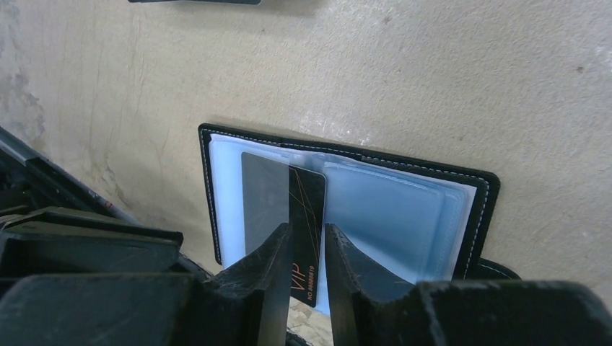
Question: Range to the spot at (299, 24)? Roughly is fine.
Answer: Looks like 14 centimetres.

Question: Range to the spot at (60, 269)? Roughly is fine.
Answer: Looks like 17 centimetres.

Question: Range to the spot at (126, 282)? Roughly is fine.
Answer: Looks like 3 centimetres.

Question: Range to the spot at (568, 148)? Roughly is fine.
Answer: Looks like 11 centimetres.

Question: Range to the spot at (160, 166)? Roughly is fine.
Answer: Looks like 23 centimetres.

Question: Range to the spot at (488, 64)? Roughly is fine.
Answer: Looks like 11 centimetres.

